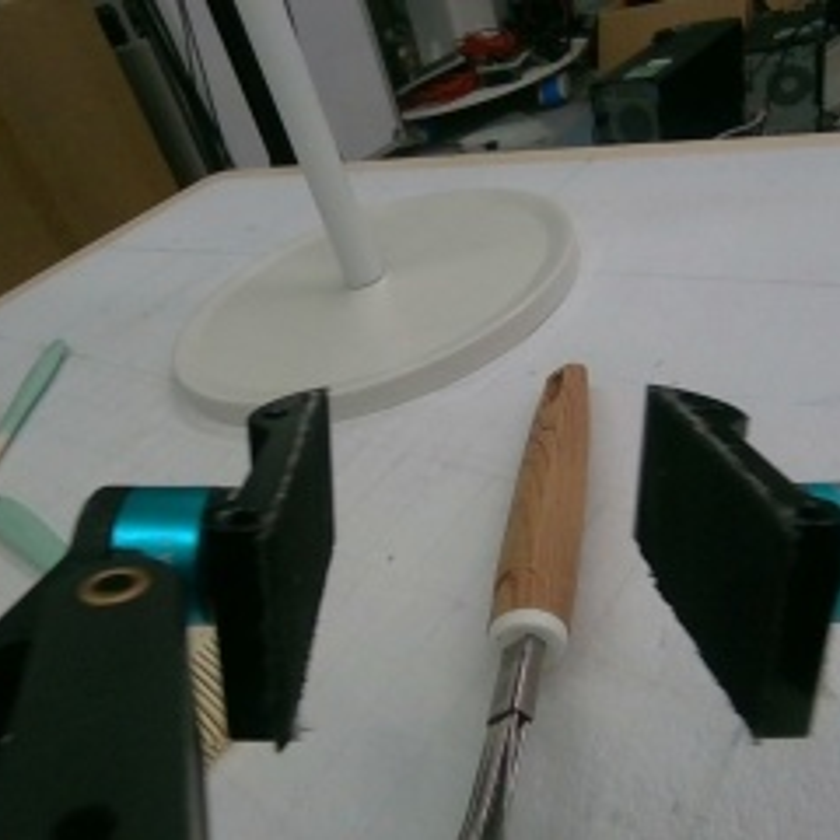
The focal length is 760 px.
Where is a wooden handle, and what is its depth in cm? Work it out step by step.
Position in the image: (547, 516)
Edge pixels: (516, 489), (582, 497)
Size in the image = √((582 - 516)² + (497 - 489)²) = 66 px
True size ≈ 1.8 cm
Distance from the camera = focal length · true size / size in the image = 760 · 1.8 / 66 = 20.7 cm
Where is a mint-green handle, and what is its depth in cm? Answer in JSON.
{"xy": [40, 376], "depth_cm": 43.2}
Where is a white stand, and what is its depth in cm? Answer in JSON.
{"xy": [365, 323], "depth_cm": 34.5}
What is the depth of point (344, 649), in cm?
21.1
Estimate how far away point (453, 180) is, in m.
0.502
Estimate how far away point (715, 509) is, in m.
0.082
